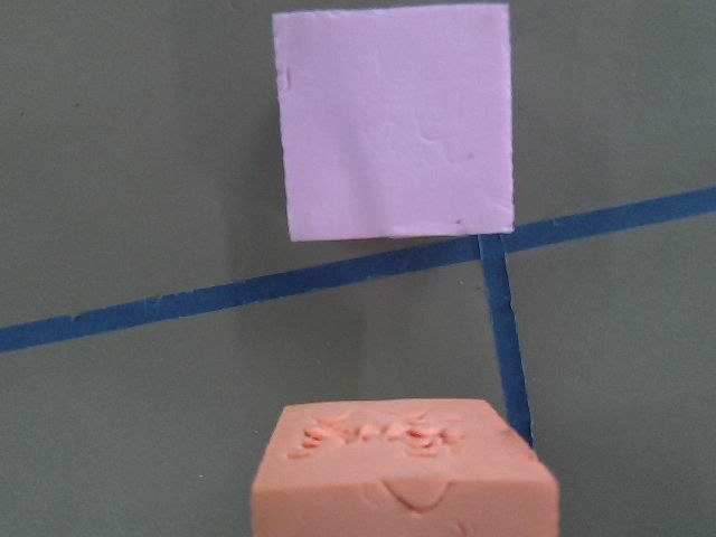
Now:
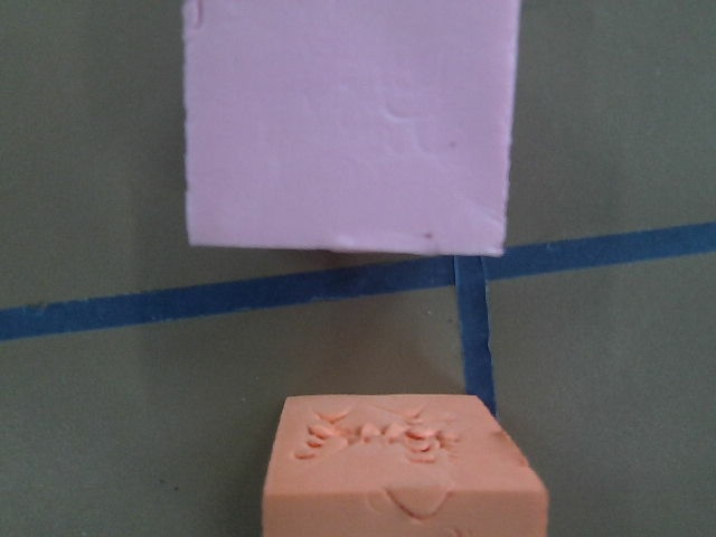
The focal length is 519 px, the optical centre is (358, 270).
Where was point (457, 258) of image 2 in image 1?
[480, 237]
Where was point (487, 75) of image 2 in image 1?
[492, 104]
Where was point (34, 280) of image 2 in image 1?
[152, 279]
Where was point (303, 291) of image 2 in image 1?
[359, 272]
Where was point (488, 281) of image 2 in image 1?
[507, 254]
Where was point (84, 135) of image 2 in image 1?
[183, 164]
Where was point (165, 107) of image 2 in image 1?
[243, 137]
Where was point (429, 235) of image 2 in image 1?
[458, 221]
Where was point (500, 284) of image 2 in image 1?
[517, 256]
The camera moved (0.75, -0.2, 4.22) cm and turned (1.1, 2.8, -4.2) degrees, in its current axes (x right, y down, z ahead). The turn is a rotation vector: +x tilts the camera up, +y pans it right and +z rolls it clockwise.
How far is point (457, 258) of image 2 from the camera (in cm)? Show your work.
Same point in image 1: (480, 237)
Lens distortion: small
Corrected for the turn = (480, 237) rotated by (-1.1, -2.8, 4.2) degrees = (455, 255)
Parallax in y = 255 - 258 = -3 px, too small to triangulate
Depth by eye ≈ 16.3 cm
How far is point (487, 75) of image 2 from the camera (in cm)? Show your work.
Same point in image 1: (492, 104)
Lens distortion: small
Corrected for the turn = (492, 104) rotated by (-1.1, -2.8, 4.2) degrees = (476, 126)
Parallax in y = 126 - 75 = 51 px
Pixels from centre = 126 - 270 = -144 px
Depth = (focal length * move down - pixels from centre * move ahead) / parallax = (519 * (-0.2) - (-144) * 4.22) / 51 = (-103.8 - (-607.68)) / 51 = 503.88 / 51 = 9.9 cm
